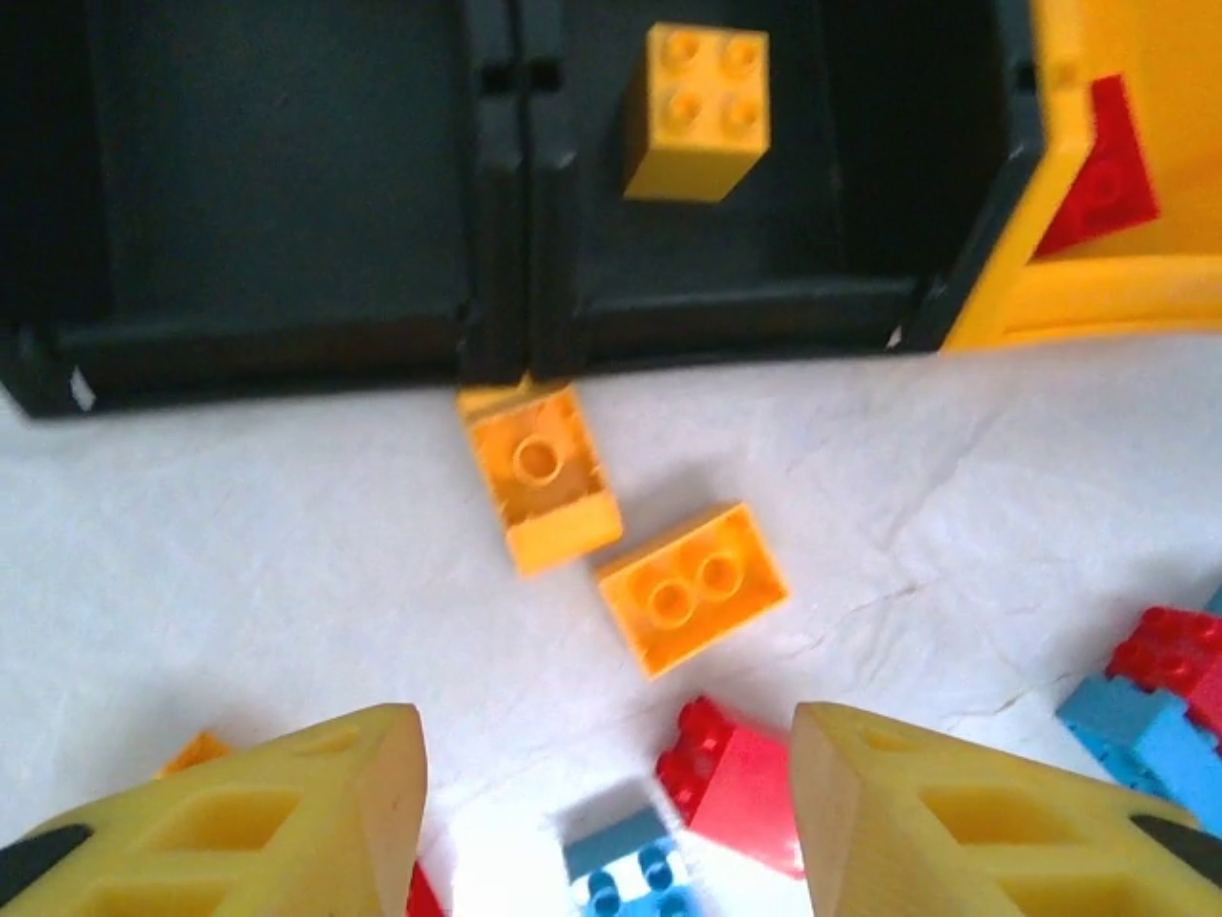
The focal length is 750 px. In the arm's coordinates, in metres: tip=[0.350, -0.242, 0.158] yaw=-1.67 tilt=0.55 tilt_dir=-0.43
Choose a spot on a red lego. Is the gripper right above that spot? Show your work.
Red lego: pixel (722, 774)
Going straight down, the gripper lands at: (512, 607)
Gap right in the image ≈ 0.055 m
Gap up in the image ≈ -0.044 m
Image right, in the arm's axes = (cos(yaw), sin(yaw)) = (cos(-1.67), sin(-1.67)) = (-0.099, -0.995)
Image up, in the arm's axes = (-sin(yaw), cos(yaw)) = (0.995, -0.099)
Move = gap right × image right + gap up × image up = 0.055 × (-0.099, -0.995) + (-0.044) × (0.995, -0.099) = (-0.049, -0.050) m
New position = tip + move = (0.350, -0.242) + (-0.049, -0.050) = (0.301, -0.292) m
Length of the move = √((-0.049)² + (-0.050)²) = 0.070 m
Lined up (within 0.02 m)? 0.070 ≥ 0.02, so no
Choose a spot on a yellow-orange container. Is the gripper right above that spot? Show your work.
Yellow-orange container: pixel (1142, 277)
Going straight down, the gripper lands at: (512, 607)
Gap right in the image ≈ 0.178 m
Gap up in the image ≈ 0.096 m
Image right, in the arm's axes = (cos(yaw), sin(yaw)) = (cos(-1.67), sin(-1.67)) = (-0.099, -0.995)
Image up, in the arm's axes = (-sin(yaw), cos(yaw)) = (0.995, -0.099)
Move = gap right × image right + gap up × image up = 0.178 × (-0.099, -0.995) + 0.096 × (0.995, -0.099) = (0.078, -0.187) m
New position = tip + move = (0.350, -0.242) + (0.078, -0.187) = (0.428, -0.429) m
Length of the move = √(0.078² + (-0.187)²) = 0.203 m
Lined up (within 0.02 m)? 0.203 ≥ 0.02, so no
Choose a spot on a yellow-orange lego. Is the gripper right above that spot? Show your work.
Yellow-orange lego: pixel (697, 94)
Going straight down, the gripper lands at: (512, 607)
Gap right in the image ≈ 0.043 m
Gap up in the image ≈ 0.136 m
Image right, in the arm's axes = (cos(yaw), sin(yaw)) = (cos(-1.67), sin(-1.67)) = (-0.099, -0.995)
Image up, in the arm's axes = (-sin(yaw), cos(yaw)) = (0.995, -0.099)
Move = gap right × image right + gap up × image up = 0.043 × (-0.099, -0.995) + 0.136 × (0.995, -0.099) = (0.131, -0.056) m
New position = tip + move = (0.350, -0.242) + (0.131, -0.056) = (0.481, -0.298) m
Length of the move = √(0.131² + (-0.056)²) = 0.142 m
Lined up (within 0.02 m)? 0.142 ≥ 0.02, so no
